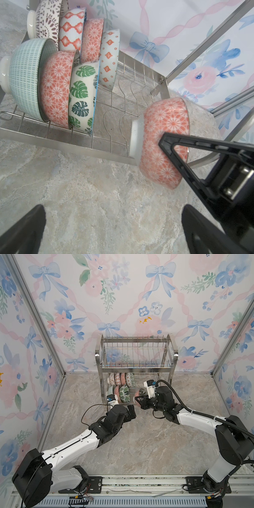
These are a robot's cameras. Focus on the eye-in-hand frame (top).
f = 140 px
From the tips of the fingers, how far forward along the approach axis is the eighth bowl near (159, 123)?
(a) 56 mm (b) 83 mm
(b) 83 mm
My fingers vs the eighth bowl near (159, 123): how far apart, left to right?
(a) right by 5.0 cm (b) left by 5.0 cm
(a) right by 5.0 cm
